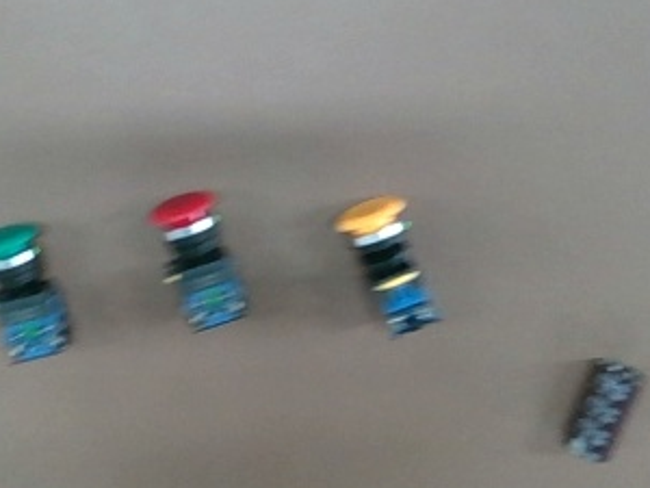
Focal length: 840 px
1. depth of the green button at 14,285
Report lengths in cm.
48.2 centimeters
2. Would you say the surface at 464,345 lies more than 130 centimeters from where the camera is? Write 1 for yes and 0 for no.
0
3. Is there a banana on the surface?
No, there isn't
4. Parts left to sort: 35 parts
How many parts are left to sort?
35 parts
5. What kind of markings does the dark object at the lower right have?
It has pale, blurry patches along its dark body.
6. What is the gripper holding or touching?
No gripper is visible in the photo, and nothing is seen being held or touched.
